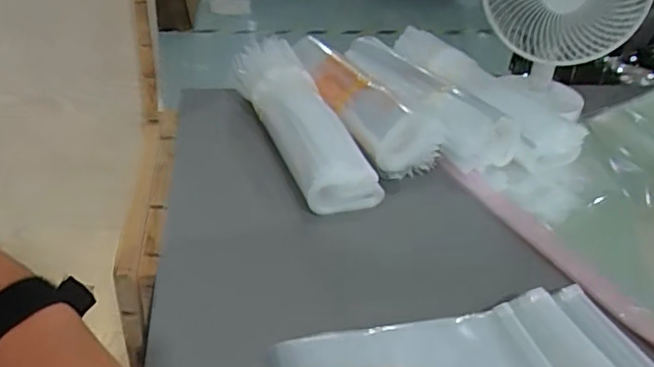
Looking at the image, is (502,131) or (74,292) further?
(502,131)

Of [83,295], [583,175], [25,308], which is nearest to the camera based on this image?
[25,308]

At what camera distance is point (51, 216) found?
0.821 m

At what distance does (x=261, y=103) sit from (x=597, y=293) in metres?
0.415

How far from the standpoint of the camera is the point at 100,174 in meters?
0.777

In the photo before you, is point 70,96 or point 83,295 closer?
point 83,295

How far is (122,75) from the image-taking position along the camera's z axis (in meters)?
0.659

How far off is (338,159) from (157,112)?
253 millimetres

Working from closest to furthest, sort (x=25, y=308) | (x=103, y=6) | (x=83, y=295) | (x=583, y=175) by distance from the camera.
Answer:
(x=25, y=308)
(x=83, y=295)
(x=103, y=6)
(x=583, y=175)

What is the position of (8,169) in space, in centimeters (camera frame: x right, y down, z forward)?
(-41.8, -1.8, 76.5)

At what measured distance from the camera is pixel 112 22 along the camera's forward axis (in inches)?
23.68

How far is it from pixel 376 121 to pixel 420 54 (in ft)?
0.703

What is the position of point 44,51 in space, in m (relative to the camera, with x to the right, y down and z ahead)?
(-0.314, -0.146, 0.645)

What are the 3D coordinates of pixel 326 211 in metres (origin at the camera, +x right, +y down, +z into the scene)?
(0.000, 0.029, 0.586)

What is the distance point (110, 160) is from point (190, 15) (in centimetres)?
201.7

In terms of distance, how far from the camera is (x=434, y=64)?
0.794 m

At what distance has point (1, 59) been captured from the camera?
2.148 ft

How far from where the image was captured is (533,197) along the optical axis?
62.2cm

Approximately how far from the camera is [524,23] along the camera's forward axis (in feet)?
2.438

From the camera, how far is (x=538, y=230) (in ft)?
1.859

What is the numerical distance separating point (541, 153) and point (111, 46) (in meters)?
0.487

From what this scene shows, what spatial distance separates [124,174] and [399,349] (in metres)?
0.492

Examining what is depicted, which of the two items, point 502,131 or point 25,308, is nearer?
point 25,308
